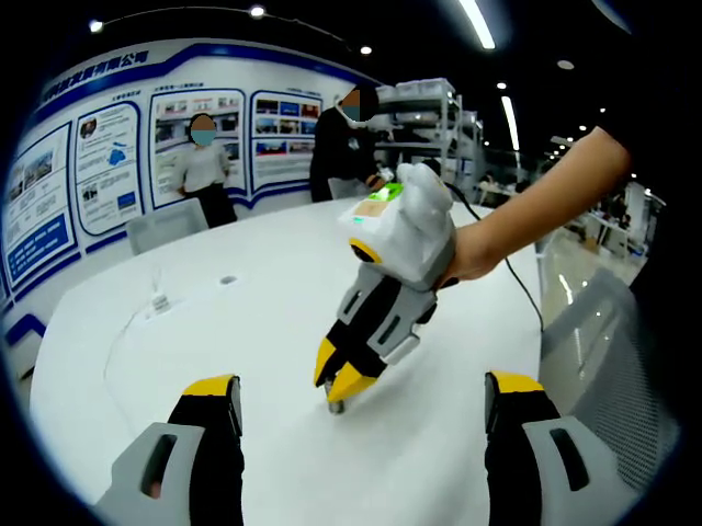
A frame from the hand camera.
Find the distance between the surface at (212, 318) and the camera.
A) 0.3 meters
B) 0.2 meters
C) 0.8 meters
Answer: A
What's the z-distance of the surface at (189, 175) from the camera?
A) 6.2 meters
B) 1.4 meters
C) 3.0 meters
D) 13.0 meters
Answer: B
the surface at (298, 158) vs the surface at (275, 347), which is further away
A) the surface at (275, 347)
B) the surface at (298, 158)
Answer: B
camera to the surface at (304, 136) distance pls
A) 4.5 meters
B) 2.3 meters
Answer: B
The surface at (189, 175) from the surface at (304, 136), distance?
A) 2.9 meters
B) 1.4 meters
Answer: B
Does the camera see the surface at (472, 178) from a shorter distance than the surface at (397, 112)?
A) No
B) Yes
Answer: A
